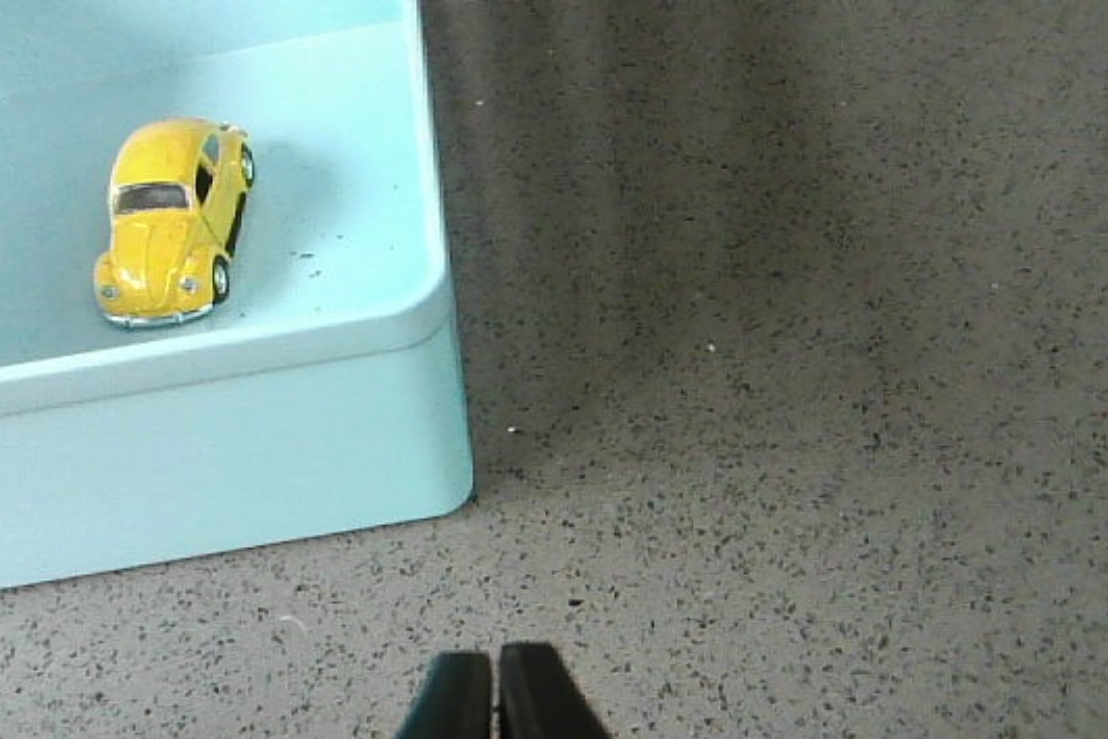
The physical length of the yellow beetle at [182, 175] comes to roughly 8.5 cm.
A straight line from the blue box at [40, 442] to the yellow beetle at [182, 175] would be 16.1 cm long.
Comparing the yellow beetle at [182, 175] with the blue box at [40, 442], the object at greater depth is the yellow beetle.
